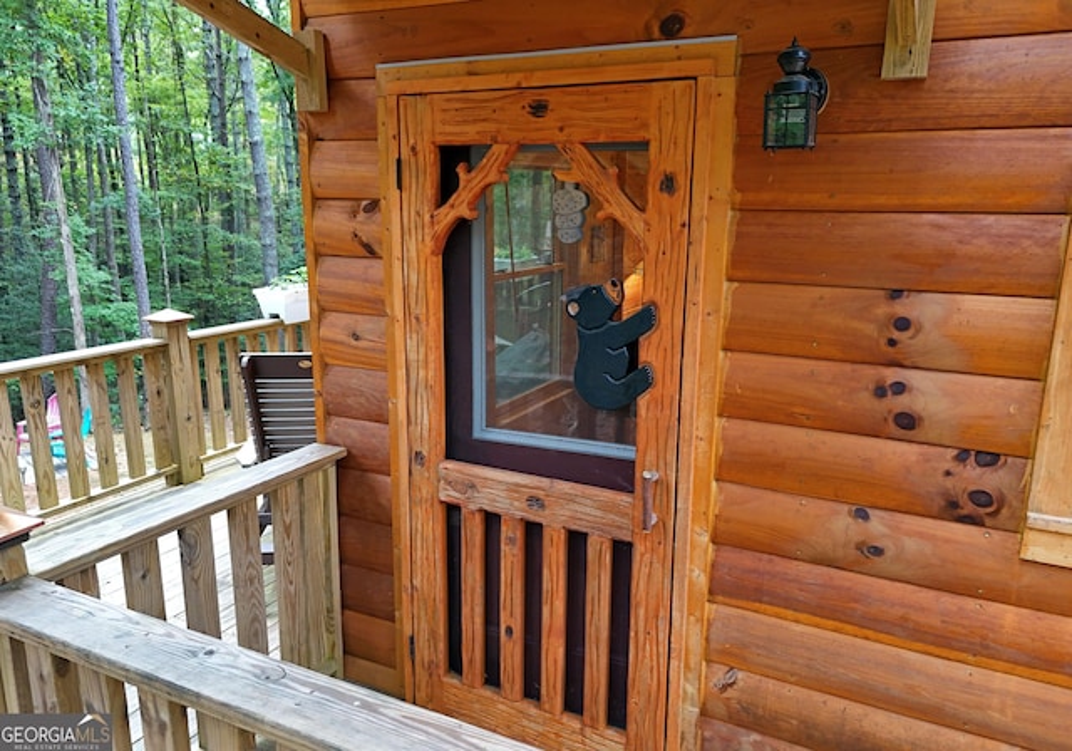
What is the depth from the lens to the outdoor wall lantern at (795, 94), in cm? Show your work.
Opposite edges: (797, 40), (768, 150)
Physical span parallel to the image plane ≈ 25.2 cm
Span in the image = √((797 - 768)² + (150 - 40)²) = 114 px
Focal length ≈ 720 px
Distance from the camera = focal length · physical span / span in the image = 720 · 25.2 / 114 = 159.2 cm
